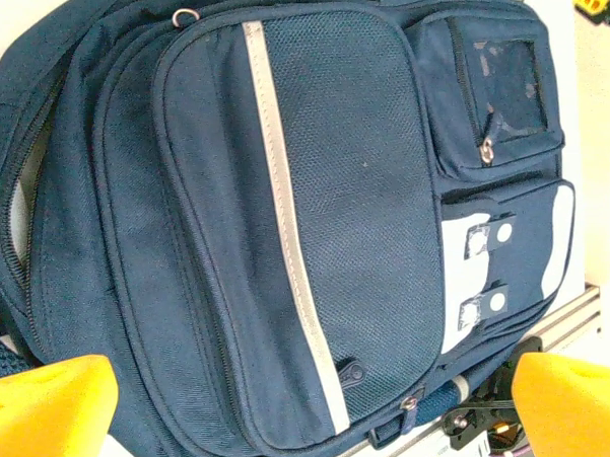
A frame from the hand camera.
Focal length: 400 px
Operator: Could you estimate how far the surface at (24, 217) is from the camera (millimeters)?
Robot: Close to 174mm.
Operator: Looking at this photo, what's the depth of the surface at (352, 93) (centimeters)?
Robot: Looks like 22.2cm.
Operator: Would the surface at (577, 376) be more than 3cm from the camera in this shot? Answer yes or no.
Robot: yes
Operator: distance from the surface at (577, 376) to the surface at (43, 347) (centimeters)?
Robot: Looks like 17.8cm.
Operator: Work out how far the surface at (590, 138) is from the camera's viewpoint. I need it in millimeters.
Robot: It's roughly 624mm from the lens.
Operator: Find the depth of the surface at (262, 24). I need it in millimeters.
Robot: The camera is 192mm from the surface at (262, 24).
